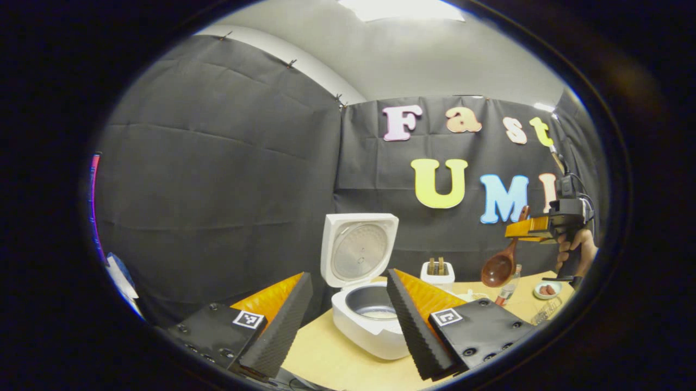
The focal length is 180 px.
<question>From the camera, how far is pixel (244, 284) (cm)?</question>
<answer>62.1 centimetres</answer>
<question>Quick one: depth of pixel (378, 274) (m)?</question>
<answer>0.563 metres</answer>
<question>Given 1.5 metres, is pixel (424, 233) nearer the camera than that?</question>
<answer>yes</answer>
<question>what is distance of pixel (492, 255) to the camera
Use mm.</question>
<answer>689 millimetres</answer>
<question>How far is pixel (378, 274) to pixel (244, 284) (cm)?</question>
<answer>62.5 centimetres</answer>
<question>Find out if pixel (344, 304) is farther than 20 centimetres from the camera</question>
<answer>yes</answer>
